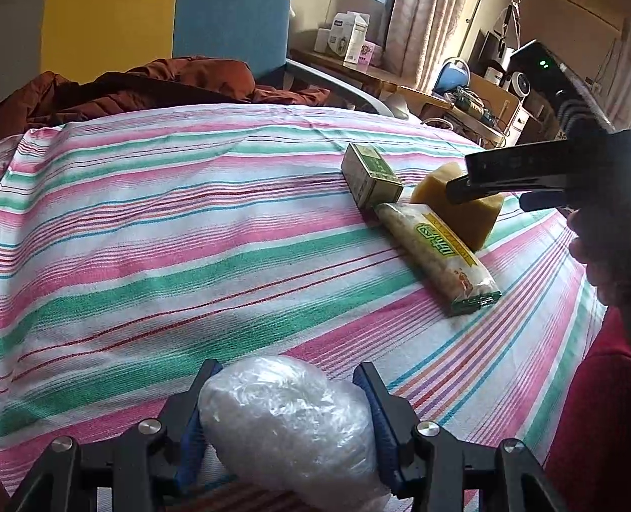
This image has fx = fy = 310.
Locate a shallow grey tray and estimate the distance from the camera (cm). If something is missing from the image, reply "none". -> none
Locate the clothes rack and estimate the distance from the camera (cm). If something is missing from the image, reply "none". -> none
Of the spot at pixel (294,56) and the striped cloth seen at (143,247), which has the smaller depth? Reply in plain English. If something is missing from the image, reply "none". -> The striped cloth seen at (143,247) is nearer.
